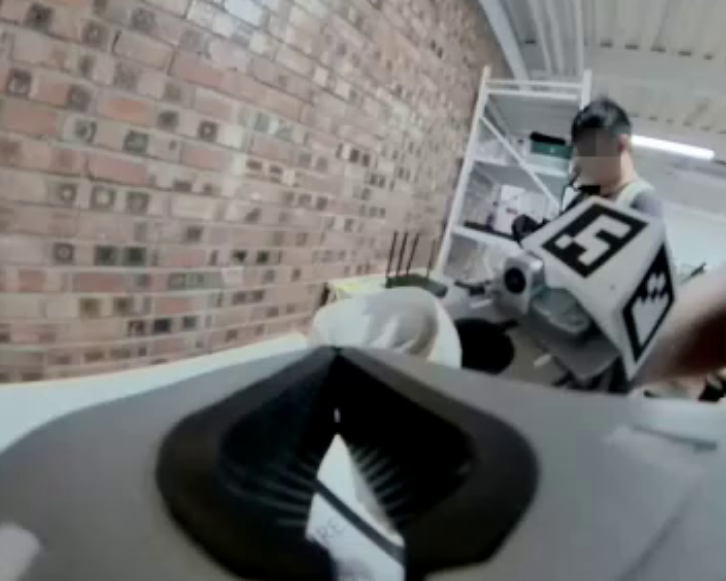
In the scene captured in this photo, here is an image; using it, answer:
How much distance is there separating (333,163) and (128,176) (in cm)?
60.8

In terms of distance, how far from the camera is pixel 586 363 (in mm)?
146

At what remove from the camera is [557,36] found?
1817 millimetres

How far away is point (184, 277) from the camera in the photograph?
0.675 meters

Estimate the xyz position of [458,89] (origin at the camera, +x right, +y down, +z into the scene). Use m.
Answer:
(0.565, -1.059, 1.444)

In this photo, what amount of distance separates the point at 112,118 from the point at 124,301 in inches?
15.56

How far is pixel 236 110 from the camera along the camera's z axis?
0.588m

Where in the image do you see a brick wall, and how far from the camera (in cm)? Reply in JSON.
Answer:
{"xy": [106, 85], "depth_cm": 36.0}

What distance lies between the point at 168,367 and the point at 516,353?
0.498 m

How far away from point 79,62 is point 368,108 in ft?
2.849

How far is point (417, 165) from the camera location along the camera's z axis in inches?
53.08

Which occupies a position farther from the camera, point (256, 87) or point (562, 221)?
point (256, 87)

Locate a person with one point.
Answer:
[599,137]

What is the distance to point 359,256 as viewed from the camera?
124.7 cm

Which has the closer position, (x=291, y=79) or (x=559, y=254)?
(x=559, y=254)

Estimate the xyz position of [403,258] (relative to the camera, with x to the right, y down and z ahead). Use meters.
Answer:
(0.202, -0.155, 1.565)

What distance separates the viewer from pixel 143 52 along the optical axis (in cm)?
37.7

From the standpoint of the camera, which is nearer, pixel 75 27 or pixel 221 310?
pixel 75 27

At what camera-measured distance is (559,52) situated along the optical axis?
6.743ft
